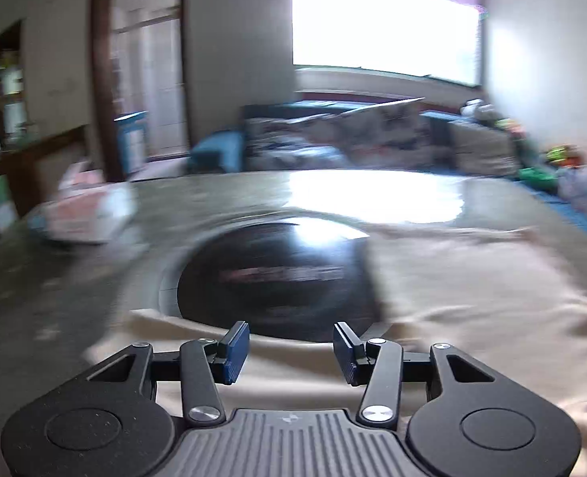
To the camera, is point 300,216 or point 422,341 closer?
point 422,341

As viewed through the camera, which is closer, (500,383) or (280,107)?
(500,383)

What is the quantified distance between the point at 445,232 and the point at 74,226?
1.676 feet

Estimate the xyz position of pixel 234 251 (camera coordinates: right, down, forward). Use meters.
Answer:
(-0.067, 0.014, 0.339)

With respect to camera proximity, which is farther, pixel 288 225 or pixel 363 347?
pixel 288 225

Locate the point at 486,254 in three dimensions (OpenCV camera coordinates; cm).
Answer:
(24.1, 1.6, 31.5)

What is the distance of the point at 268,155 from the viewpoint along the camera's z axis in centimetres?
167.7

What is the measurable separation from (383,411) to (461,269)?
28.1 cm

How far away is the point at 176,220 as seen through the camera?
0.411 metres

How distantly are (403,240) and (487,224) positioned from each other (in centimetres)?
18.3

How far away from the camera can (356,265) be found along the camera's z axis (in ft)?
1.024

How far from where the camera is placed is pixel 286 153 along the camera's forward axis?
1684 mm

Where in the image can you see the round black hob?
(273, 279)

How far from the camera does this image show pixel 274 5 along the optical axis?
5.248ft

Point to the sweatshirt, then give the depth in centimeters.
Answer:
[469, 287], 26.3 centimeters

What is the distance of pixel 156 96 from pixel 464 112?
3.944m

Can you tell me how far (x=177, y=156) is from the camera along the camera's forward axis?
11.625ft

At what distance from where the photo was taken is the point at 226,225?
0.392 meters

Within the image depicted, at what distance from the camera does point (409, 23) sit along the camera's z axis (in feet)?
7.301
